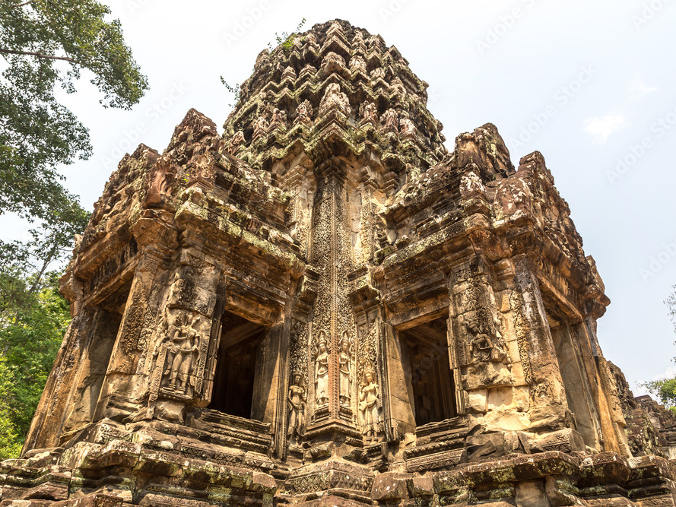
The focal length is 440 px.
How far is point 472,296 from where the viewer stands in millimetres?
6958

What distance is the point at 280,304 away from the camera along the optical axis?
27.6 ft

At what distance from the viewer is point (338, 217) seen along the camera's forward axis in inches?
380

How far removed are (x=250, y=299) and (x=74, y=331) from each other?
328cm

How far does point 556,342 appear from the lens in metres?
8.18

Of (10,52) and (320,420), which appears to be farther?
(10,52)

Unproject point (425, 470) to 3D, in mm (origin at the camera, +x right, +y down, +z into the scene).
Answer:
(1215, 3015, 6151)

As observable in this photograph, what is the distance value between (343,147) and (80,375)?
695 centimetres

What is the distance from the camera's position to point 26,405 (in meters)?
13.9

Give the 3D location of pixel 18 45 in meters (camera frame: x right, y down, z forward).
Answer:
(-8.88, -5.78, 12.50)

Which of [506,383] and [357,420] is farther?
[357,420]

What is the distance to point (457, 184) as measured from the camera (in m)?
8.30

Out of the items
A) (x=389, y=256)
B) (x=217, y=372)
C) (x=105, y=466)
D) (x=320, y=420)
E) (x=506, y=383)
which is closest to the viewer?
(x=105, y=466)

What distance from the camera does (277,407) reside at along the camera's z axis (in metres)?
7.45

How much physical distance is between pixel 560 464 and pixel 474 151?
552cm

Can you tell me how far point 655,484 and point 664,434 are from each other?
11.5 metres

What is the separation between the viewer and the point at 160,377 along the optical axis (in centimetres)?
617

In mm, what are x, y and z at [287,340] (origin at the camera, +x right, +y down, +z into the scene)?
(-926, 1593, 8125)

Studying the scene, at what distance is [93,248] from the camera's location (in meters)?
8.47

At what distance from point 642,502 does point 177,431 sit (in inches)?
220

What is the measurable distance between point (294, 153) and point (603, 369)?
318 inches

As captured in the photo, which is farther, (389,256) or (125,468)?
(389,256)

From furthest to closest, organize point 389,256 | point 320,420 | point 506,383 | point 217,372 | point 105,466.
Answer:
point 217,372 → point 389,256 → point 320,420 → point 506,383 → point 105,466
